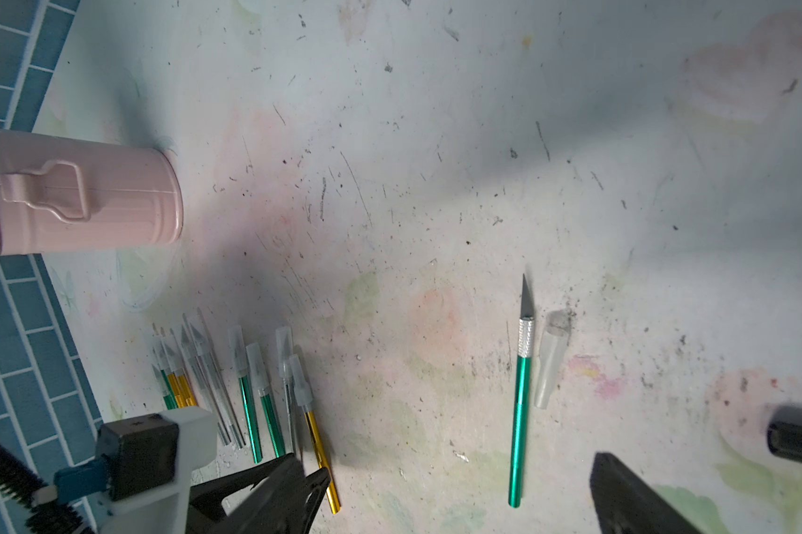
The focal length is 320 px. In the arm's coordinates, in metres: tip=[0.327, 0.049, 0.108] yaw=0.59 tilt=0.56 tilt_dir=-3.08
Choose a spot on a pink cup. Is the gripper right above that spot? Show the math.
Pink cup: pixel (75, 195)
Going straight down, the gripper lands at: (524, 356)
Error right in the image ~ -0.342 m
Error up in the image ~ 0.086 m
Image right, in the arm's axes = (cos(yaw), sin(yaw)) = (cos(0.59), sin(0.59)) = (0.831, 0.556)
Image up, in the arm's axes = (-sin(yaw), cos(yaw)) = (-0.556, 0.831)
Move = error right * image right + error up * image up = -0.342 * (0.831, 0.556) + 0.086 * (-0.556, 0.831) = (-0.332, -0.119) m
Target = tip + move = (0.327, 0.049) + (-0.332, -0.119) = (-0.005, -0.070) m
Length of the move = sqrt((-0.332)**2 + (-0.119)**2) = 0.353 m
Lined up (within 0.02 m)? 0.353 >= 0.02, so no
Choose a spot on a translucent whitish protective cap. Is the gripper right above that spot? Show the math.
Translucent whitish protective cap: pixel (554, 340)
Going straight down, the gripper lands at: (524, 356)
Error right in the image ~ 0.014 m
Error up in the image ~ 0.011 m
Image right, in the arm's axes = (cos(yaw), sin(yaw)) = (cos(0.59), sin(0.59)) = (0.831, 0.556)
Image up, in the arm's axes = (-sin(yaw), cos(yaw)) = (-0.556, 0.831)
Move = error right * image right + error up * image up = 0.014 * (0.831, 0.556) + 0.011 * (-0.556, 0.831) = (0.006, 0.017) m
Target = tip + move = (0.327, 0.049) + (0.006, 0.017) = (0.333, 0.066) m
Length of the move = sqrt(0.006**2 + 0.017**2) = 0.018 m
Lined up (within 0.02 m)? 0.018 < 0.02, so yes
